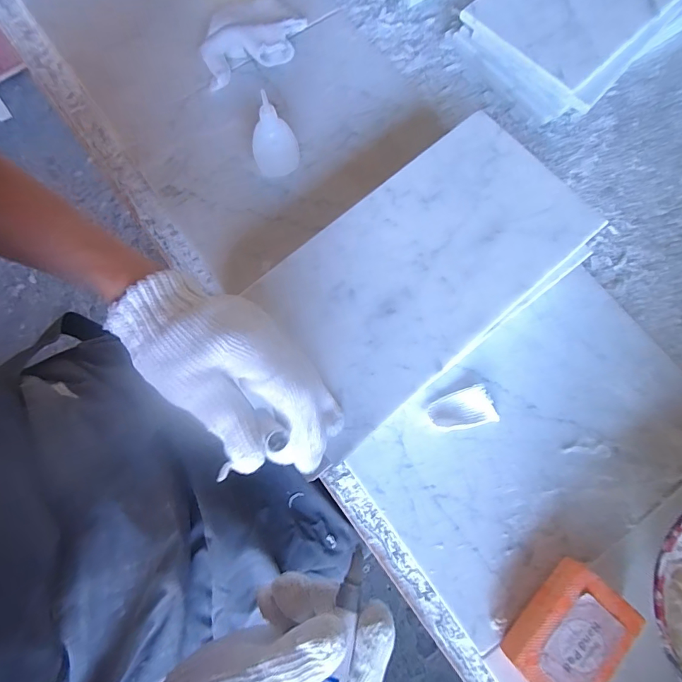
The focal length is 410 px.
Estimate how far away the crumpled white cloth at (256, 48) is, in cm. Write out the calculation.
Edges: (205, 65), (307, 24)
True size ≈ 12.3 cm
Apparent size = √((307 - 205)² + (65 - 24)²) = 110 px
Depth = focal length × true size / apparent size = 410 × 12.3 / 110 = 45.8 cm
